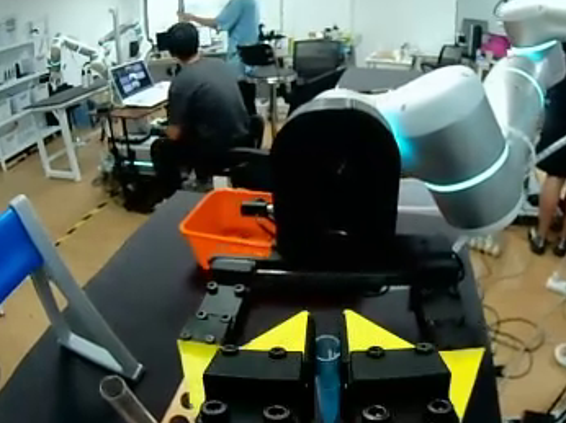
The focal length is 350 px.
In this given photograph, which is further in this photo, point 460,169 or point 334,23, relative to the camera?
point 334,23

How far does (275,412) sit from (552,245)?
2318 mm

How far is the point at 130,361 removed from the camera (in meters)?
0.41

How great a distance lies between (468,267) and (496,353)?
36.95 inches

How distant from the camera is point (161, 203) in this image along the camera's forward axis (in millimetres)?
2366

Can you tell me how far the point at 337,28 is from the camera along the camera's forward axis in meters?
4.32

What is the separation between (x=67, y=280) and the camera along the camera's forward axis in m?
0.34

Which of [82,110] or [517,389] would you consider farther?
[82,110]

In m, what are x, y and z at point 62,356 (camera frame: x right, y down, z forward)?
(-0.352, 0.232, 0.433)

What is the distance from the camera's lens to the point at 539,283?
144.6cm

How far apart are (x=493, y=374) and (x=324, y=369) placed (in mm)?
423

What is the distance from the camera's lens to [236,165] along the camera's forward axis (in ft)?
4.96

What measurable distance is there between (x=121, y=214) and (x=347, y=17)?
4.10 m

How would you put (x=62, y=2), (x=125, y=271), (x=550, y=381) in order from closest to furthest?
(x=125, y=271)
(x=550, y=381)
(x=62, y=2)

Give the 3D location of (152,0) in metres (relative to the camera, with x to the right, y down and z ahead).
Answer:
(-2.499, -3.739, 5.166)

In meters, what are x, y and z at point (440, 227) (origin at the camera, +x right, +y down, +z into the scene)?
(0.332, 0.039, 0.682)

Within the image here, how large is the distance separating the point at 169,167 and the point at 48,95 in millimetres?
3284

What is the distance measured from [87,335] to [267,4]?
543.4cm

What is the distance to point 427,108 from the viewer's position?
271 millimetres

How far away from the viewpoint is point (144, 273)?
608 mm

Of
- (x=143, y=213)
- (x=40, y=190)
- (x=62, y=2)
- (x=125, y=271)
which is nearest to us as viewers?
(x=125, y=271)

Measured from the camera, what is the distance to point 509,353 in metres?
1.15
